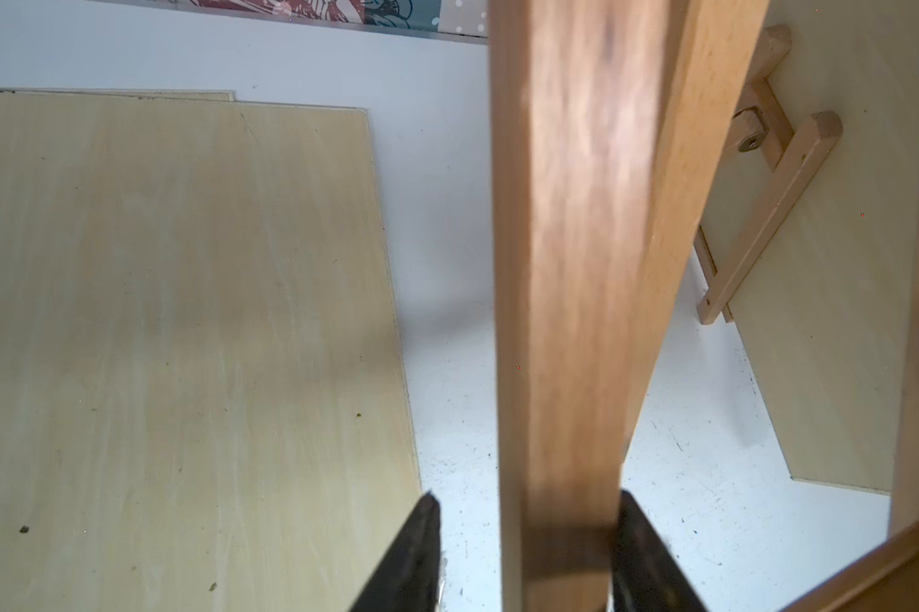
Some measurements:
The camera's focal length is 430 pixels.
Input: Can you tell me the distance from the gripper's fingers to the board at pixel <164, 474>? Reply in plain English.
Output: Around 29.3 cm, I'd say.
